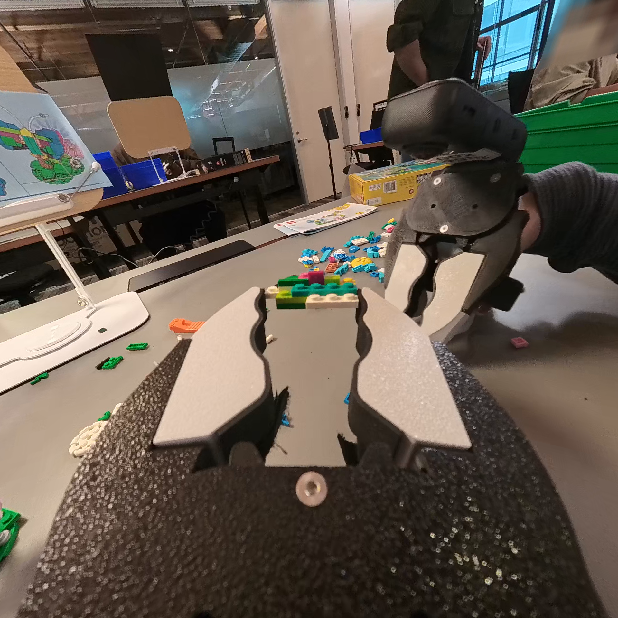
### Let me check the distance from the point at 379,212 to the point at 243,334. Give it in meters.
0.580 m

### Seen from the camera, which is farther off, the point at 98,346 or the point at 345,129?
the point at 345,129

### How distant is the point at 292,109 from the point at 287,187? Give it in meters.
1.026 m

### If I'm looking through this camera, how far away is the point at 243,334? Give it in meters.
0.094 m

